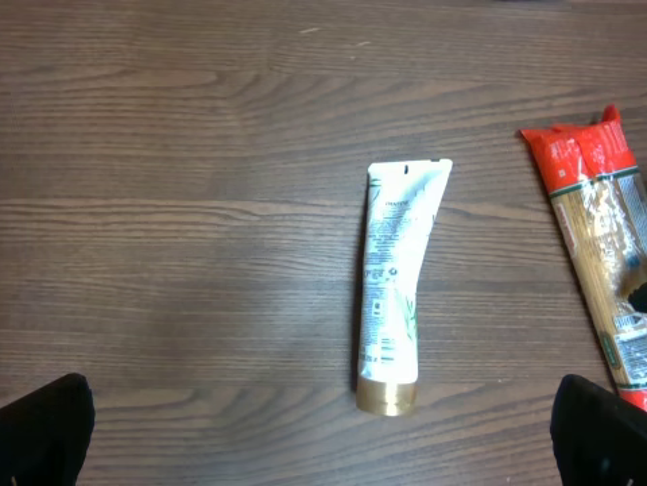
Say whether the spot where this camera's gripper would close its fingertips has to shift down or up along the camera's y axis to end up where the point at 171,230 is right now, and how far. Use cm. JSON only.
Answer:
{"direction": "up", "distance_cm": 4.5}

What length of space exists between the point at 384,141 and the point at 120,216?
247 millimetres

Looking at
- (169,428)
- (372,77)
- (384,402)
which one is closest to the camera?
(384,402)

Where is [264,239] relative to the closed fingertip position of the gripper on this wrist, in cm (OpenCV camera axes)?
(-5.0, -3.7, 29.4)

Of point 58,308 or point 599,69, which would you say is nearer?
point 58,308

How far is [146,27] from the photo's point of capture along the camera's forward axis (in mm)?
401

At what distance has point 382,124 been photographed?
0.413 metres

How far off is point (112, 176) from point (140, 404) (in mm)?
198

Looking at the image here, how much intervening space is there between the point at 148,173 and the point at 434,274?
0.892ft

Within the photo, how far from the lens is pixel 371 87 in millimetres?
417

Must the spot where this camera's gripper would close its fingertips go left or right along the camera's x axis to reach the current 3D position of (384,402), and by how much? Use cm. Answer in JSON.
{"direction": "right", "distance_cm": 5.0}

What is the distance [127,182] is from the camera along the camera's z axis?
38.2cm

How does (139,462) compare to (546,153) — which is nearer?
(139,462)

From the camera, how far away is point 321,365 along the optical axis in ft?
1.249

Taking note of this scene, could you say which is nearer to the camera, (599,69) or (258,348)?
(258,348)

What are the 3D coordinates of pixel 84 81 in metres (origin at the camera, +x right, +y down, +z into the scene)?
(-0.216, -0.145, 0.388)

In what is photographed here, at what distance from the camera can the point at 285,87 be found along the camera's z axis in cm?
40.8

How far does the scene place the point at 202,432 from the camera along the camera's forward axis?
364mm

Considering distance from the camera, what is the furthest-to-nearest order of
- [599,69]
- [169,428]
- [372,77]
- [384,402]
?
[599,69] → [372,77] → [169,428] → [384,402]

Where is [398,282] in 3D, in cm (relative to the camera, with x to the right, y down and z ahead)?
(5.8, 3.1, 34.6)

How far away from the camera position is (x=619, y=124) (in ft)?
1.321

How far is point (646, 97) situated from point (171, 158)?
473mm

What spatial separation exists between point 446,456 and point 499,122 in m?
0.313

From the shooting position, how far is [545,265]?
1.353ft

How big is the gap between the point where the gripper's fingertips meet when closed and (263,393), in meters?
0.298

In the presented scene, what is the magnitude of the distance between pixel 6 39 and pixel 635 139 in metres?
0.606

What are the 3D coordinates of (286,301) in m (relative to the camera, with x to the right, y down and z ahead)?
(-0.033, 0.051, 0.384)
